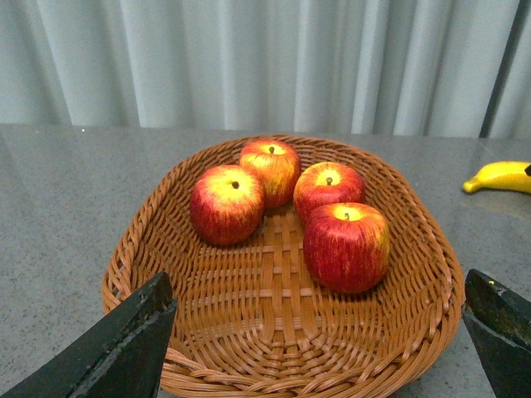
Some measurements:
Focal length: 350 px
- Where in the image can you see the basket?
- 219,336
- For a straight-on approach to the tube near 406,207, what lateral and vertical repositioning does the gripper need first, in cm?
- Not visible.
